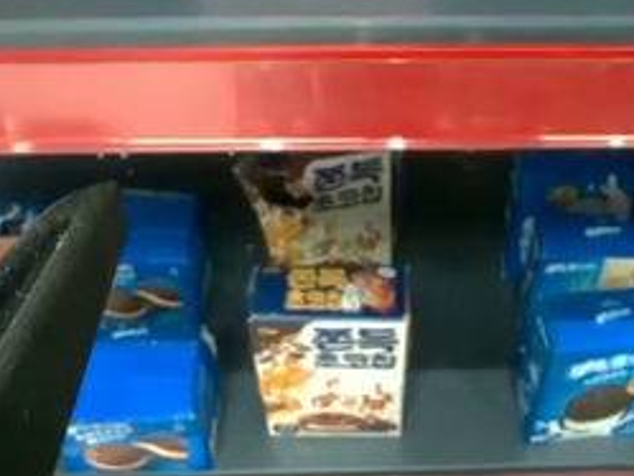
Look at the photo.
(1) Does the camera see the surface at (434, 192) from a shorter distance than the surface at (617, 299)?
Solution: No
(2) Which one is more distant from the lens: the surface at (406, 403) or the surface at (548, 342)?
Solution: surface at (406, 403)
(3) I want to know how far the surface at (141, 472) is from the surface at (548, 342). Measure in metres. Digits only.
Solution: 0.319
(4) how far away is the surface at (543, 355) from the camera in this shot
Measure in metres. Digits only.
Solution: 0.584
(5) How far back from the lens is the surface at (141, 472)? Measure in metres. Digits only.
Solution: 0.634
(6) What depth would a depth sensor at the camera report for the surface at (622, 192)? Measure in metres. Digits only.
Solution: 0.642
